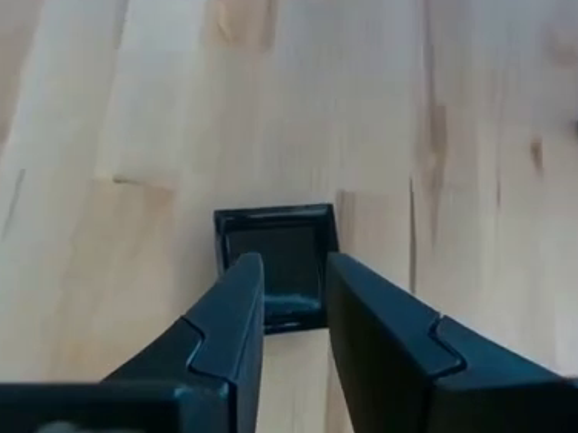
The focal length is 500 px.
The estimated depth of the glossy black square mini plate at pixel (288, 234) from the camera is 24.7 cm.
